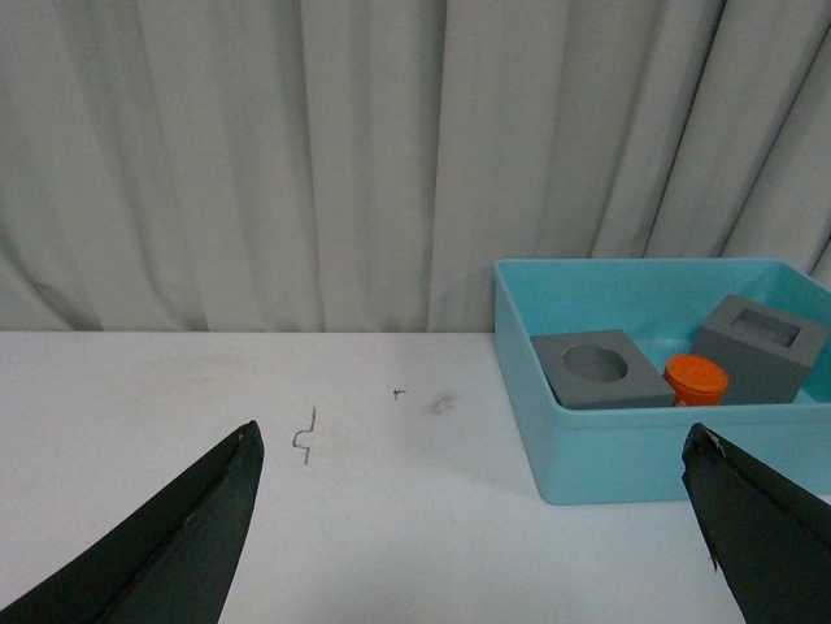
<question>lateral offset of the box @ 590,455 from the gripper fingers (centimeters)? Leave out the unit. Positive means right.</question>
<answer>+11</answer>
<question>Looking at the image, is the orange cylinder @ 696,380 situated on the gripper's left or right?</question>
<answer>right</answer>
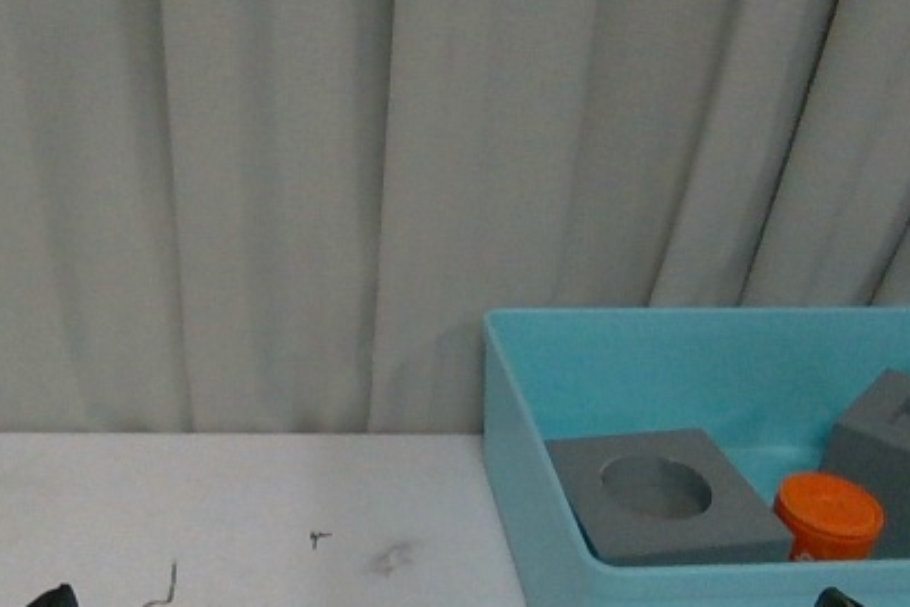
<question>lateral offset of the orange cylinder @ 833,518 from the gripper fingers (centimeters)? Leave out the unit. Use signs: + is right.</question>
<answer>+21</answer>
